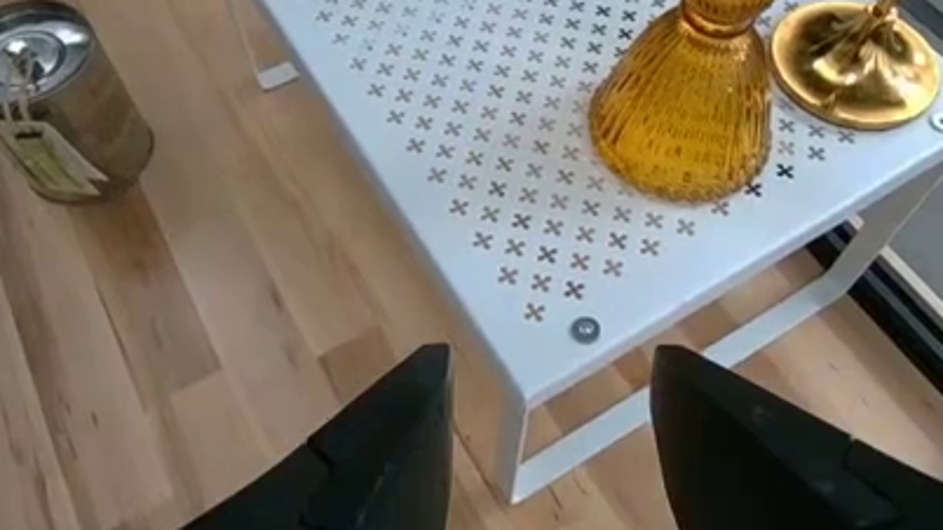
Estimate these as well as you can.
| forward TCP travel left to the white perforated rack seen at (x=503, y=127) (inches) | 7.6 |
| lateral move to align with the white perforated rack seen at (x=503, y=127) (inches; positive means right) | -0.3 |
